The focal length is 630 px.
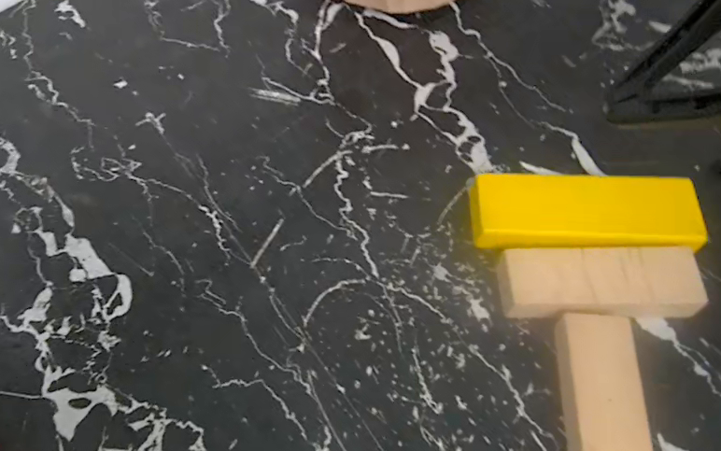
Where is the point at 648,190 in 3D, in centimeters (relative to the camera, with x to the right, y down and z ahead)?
(11.9, -1.3, 31.0)

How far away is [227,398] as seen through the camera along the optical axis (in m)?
0.257

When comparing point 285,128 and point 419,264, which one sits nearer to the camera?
point 419,264

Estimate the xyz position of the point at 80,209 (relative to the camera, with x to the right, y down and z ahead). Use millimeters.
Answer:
(-141, -8, 295)

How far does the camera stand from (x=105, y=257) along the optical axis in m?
0.284

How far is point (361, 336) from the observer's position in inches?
10.94

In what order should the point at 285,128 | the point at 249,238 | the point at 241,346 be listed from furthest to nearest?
1. the point at 285,128
2. the point at 249,238
3. the point at 241,346

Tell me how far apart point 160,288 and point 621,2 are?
11.42 inches

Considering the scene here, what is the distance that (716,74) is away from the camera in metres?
0.369

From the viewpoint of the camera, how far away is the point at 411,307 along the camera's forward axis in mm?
287

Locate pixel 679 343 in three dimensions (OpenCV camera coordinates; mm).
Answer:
(126, 47, 292)

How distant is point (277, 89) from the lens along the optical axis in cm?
34.3

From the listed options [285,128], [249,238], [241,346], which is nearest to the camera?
[241,346]

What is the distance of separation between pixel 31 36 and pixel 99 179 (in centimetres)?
11.2

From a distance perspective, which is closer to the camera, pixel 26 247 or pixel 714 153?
pixel 26 247

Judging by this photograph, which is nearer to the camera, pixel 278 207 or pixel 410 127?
pixel 278 207

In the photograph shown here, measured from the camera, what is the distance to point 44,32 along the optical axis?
35.1 centimetres

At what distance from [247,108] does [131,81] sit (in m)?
0.069

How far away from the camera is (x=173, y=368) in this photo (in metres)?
0.261

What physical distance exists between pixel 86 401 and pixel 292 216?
12.5 cm

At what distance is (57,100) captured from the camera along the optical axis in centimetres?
32.7

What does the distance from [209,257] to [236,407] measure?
70 millimetres

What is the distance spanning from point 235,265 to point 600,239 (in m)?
0.157
